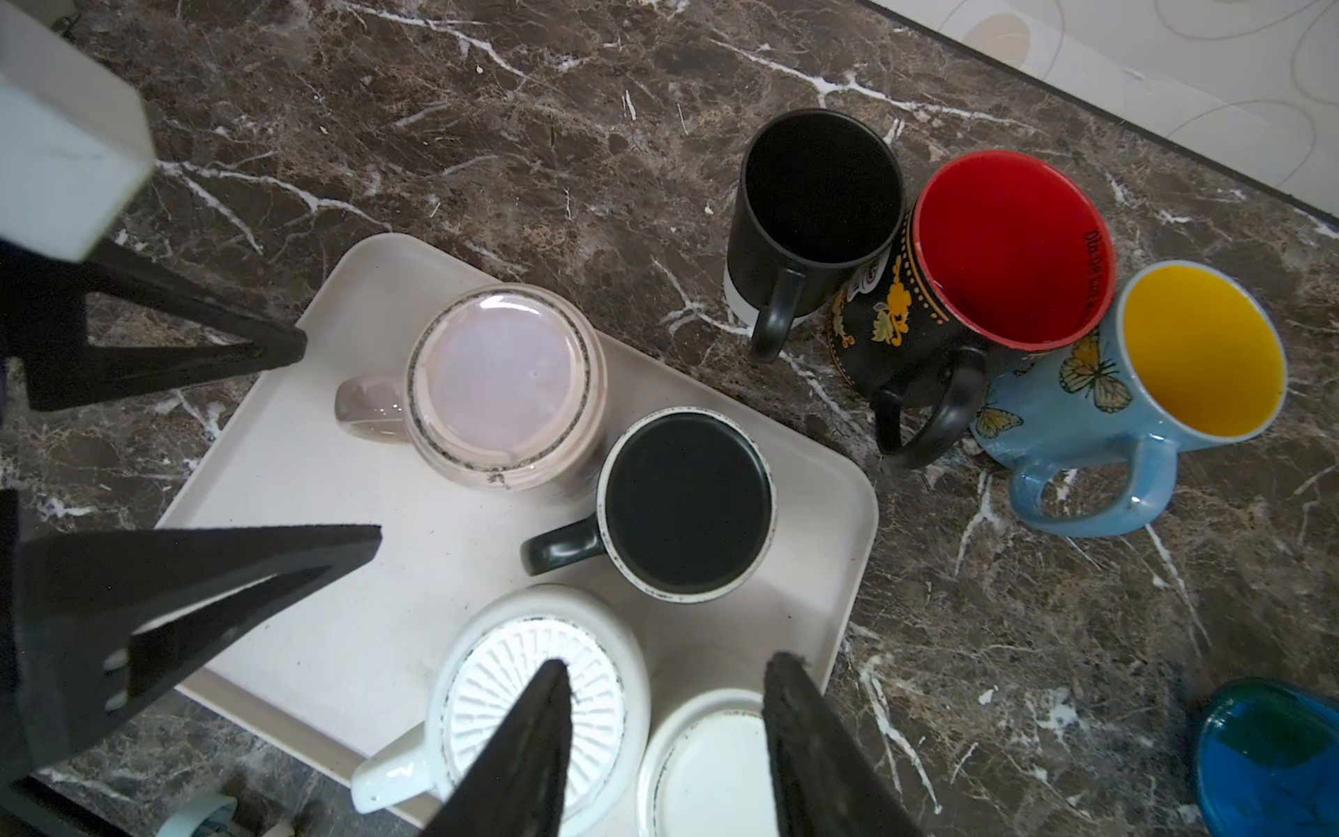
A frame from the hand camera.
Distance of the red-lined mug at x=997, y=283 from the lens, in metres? Around 0.298m.
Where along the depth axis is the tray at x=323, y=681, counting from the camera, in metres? Somewhere near 0.261m.
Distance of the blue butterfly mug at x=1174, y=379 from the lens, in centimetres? It's roughly 26.2cm from the lens.
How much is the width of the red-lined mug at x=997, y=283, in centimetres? I'd put it at 8.2cm.
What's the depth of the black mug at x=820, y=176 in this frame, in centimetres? Estimated at 27.8cm.
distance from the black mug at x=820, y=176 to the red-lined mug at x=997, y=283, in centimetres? About 13.2cm, straight-line.
